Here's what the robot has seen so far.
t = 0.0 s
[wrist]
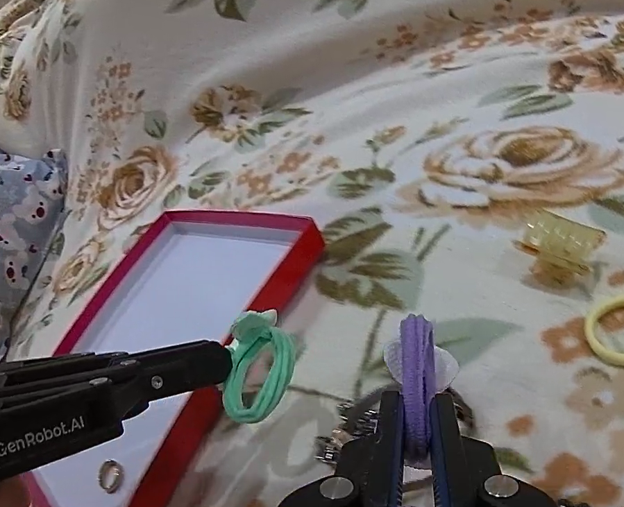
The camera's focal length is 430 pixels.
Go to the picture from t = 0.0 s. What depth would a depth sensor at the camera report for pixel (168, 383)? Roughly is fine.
The depth is 6 in.

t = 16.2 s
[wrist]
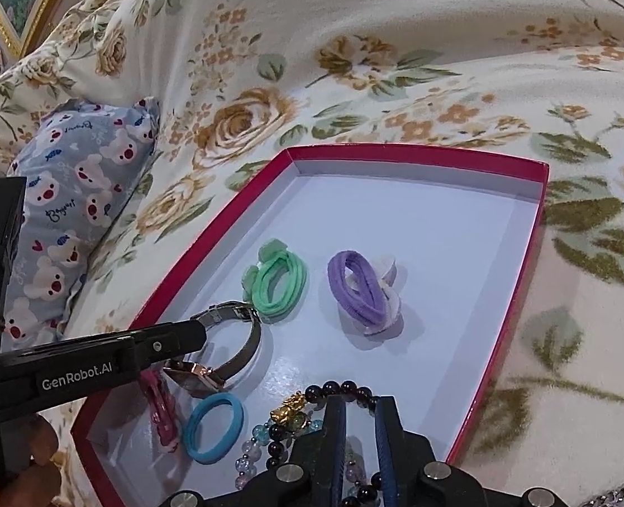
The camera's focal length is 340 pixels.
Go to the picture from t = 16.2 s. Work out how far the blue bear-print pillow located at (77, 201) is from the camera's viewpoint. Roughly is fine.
Its depth is about 19 in.

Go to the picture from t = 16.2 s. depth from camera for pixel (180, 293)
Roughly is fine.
Approximately 9 in.

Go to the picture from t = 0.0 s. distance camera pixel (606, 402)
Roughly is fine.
Estimated at 5 in.

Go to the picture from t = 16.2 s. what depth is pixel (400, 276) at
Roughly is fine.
Somewhere near 7 in.

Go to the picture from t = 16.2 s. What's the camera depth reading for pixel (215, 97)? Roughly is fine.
I'd estimate 19 in.

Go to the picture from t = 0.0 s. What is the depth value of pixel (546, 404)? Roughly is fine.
6 in.

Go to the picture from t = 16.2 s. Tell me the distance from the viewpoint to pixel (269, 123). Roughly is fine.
It's 18 in away.

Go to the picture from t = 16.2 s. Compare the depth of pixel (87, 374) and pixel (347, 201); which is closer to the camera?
Pixel (87, 374) is closer to the camera.

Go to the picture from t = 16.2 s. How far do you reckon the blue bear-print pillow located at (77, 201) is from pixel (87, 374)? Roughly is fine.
Around 20 in.

